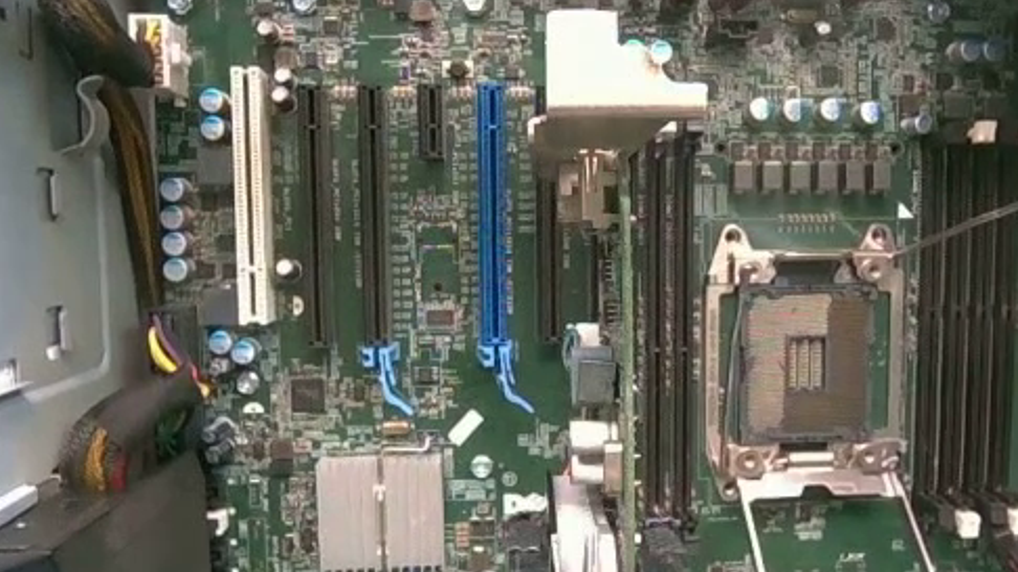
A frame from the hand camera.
Prompt: To bring the motherboard at pixel column 403, row 290 to the CPU socket, is the motion to the right or to the left in the image? Format: JSON
Response: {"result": "right"}

Prompt: Is the CPU socket over 39 mm wide? Format: JSON
Response: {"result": true}

